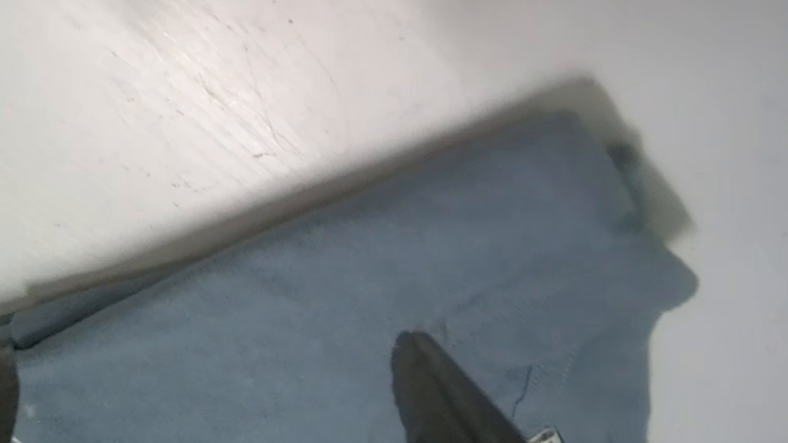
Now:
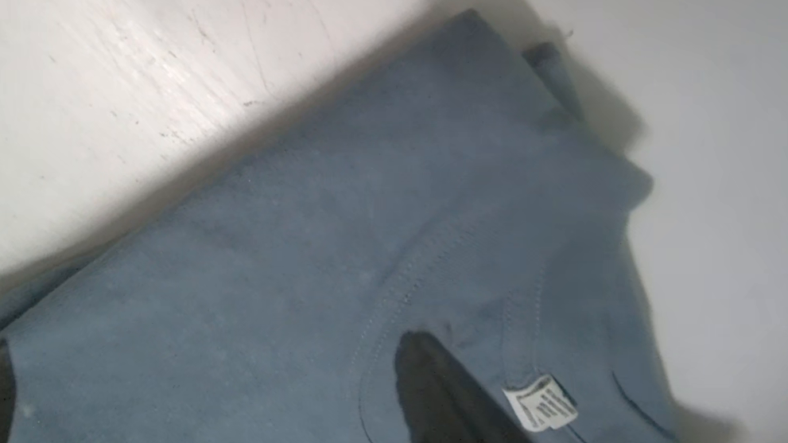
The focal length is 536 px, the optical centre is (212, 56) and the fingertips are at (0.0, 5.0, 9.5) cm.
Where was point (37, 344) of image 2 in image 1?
[68, 358]
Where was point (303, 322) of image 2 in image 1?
[335, 363]
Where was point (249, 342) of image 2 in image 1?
[277, 374]
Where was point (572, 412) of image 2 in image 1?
out of view
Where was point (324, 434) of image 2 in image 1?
out of view
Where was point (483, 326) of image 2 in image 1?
[507, 385]
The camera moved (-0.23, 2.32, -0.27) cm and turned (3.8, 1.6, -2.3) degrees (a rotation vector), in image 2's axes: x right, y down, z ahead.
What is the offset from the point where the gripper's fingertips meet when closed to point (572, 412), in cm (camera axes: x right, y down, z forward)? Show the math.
Match in image 1: out of view, so can't triangulate
Estimated depth ≈ 18.9 cm
Right of the camera ≈ 12.7 cm
Down from the camera ≈ 11.8 cm
From the fingertips = (right, down, depth) − fingertips = (12.7, 11.8, 18.9) − (0.0, 5.0, 9.5) = (12.7, 6.8, 9.4) cm
Between the fingers? no
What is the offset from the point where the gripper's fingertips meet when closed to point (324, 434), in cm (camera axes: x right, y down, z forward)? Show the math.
Match in image 1: out of view, so can't triangulate
Estimated depth ≈ 20.6 cm
Right of the camera ≈ 4.3 cm
Down from the camera ≈ 13.6 cm
From the fingertips = (right, down, depth) − fingertips = (4.3, 13.6, 20.6) − (0.0, 5.0, 9.5) = (4.3, 8.6, 11.1) cm
Between the fingers? no
